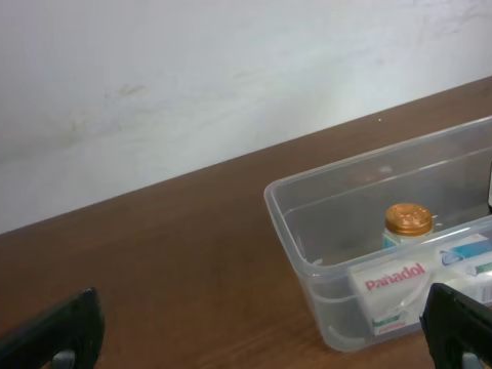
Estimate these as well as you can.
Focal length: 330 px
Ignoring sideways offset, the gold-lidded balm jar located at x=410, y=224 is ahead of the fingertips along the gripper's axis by 174 millimetres.
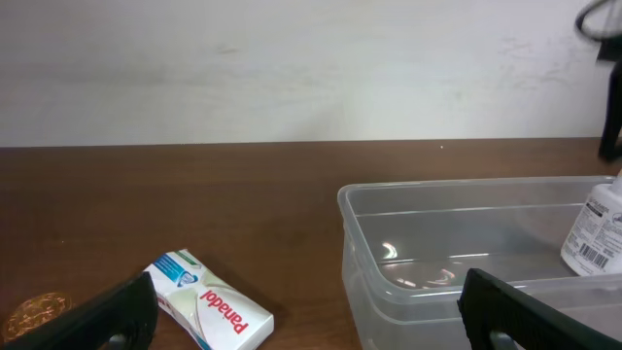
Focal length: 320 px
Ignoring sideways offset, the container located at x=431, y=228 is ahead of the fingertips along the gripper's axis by 199 millimetres.
